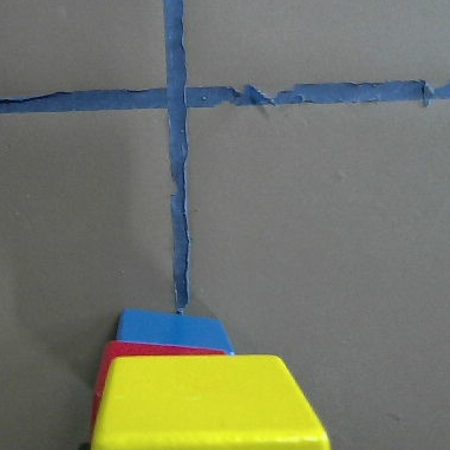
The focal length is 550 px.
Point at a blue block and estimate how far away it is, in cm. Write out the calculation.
Position in the image: (142, 326)
Opposite edges: (119, 323), (227, 336)
Size in pixels = √((227 - 119)² + (336 - 323)²) = 109 px
Real size ≈ 4.9 cm
Depth = focal length · real size / size in pixels = 550 · 4.9 / 109 = 24.7 cm
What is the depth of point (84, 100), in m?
0.268
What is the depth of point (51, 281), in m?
0.270
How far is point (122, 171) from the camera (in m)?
0.270
